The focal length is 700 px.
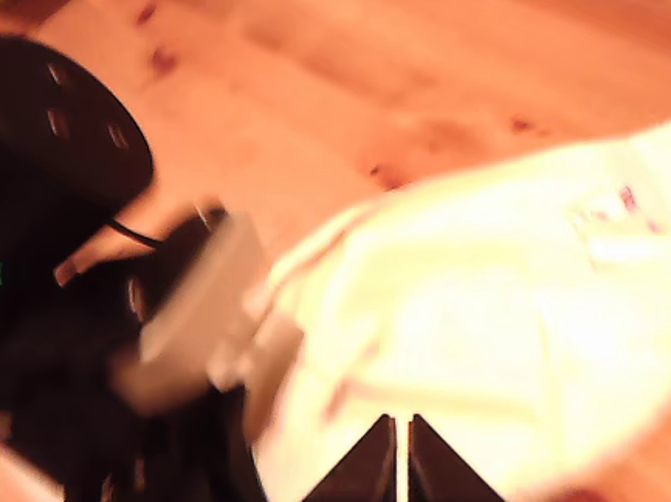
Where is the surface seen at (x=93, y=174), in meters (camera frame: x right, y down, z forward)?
(-0.058, -0.018, 0.177)

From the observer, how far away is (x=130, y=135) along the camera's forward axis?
20.2 cm

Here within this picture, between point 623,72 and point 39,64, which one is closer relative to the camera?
point 39,64

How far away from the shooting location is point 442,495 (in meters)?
0.10

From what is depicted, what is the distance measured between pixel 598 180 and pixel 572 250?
4.6 cm

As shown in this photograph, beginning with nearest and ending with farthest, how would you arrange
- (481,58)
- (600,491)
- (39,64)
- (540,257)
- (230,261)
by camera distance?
(39,64) → (230,261) → (600,491) → (540,257) → (481,58)

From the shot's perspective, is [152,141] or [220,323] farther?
[152,141]

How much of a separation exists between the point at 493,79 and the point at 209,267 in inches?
12.34

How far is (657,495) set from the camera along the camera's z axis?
28.9 cm

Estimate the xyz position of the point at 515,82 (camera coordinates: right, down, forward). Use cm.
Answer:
(11.8, -11.1, 46.3)

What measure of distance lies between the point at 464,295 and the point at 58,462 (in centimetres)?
21.5

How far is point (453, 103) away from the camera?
0.47 m

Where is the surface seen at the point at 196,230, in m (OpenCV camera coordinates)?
(-0.045, -0.007, 0.236)

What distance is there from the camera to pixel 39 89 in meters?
0.17

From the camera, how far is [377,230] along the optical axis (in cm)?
41.7

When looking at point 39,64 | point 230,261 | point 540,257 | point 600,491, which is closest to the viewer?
point 39,64

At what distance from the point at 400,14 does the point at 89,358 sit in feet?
1.34

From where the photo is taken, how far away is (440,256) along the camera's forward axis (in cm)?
39.4

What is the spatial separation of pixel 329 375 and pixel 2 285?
0.666 feet

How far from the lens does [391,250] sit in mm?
406

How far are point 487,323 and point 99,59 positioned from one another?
1.342ft

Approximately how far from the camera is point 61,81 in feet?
0.61

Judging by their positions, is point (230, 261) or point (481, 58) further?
point (481, 58)
